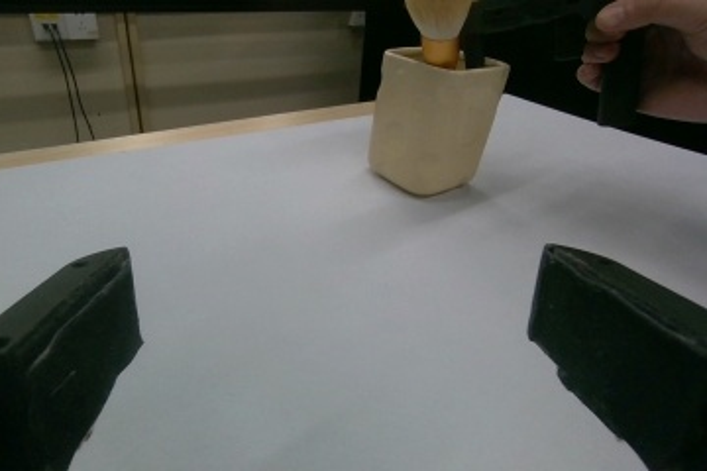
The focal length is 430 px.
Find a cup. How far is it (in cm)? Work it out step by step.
Location: (435, 122)
Endpoints: (420, 195), (445, 68)
Size in pixels = √((445 - 420)² + (195 - 68)²) = 129 px
Real size ≈ 10.3 cm
Depth = focal length × real size / size in pixels = 430 × 10.3 / 129 = 34.3 cm
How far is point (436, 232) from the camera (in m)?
0.330
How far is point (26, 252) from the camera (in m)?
0.281
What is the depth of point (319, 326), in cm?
24.1
